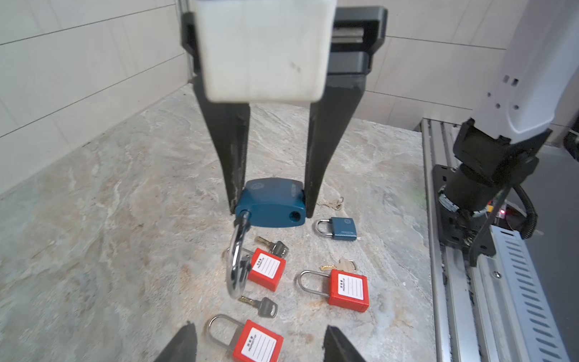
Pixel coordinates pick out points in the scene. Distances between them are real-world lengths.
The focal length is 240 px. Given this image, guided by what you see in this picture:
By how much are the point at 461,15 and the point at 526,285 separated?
520 mm

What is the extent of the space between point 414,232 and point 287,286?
234 millimetres

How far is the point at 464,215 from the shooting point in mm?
437

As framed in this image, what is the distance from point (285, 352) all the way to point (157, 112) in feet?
2.10

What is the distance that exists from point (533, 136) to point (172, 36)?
2.769ft

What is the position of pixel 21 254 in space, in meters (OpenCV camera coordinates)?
(-0.399, 0.101, 0.301)

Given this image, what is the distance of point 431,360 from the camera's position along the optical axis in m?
0.28

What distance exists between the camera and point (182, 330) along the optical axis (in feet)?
0.26

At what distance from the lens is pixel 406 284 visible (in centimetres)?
34.9

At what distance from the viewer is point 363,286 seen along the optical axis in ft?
1.04

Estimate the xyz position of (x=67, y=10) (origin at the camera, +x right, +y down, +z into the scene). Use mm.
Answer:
(-453, -325, 456)

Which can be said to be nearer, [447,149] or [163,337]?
[163,337]

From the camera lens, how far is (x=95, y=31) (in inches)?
20.23

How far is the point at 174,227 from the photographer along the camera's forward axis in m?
0.37

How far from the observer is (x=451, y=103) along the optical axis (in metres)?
0.69

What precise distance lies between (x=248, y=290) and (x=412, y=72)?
0.65 m

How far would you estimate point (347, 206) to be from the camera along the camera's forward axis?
0.45 metres

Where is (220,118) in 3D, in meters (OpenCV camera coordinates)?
(-0.038, -0.031, 0.128)

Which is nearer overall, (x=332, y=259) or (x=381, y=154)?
(x=332, y=259)

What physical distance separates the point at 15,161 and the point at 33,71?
0.17 meters

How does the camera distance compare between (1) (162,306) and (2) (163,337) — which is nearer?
(2) (163,337)

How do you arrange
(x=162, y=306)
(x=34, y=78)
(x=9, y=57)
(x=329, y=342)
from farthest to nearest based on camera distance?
(x=34, y=78)
(x=9, y=57)
(x=162, y=306)
(x=329, y=342)

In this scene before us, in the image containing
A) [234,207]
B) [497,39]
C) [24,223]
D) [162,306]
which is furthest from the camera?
[497,39]
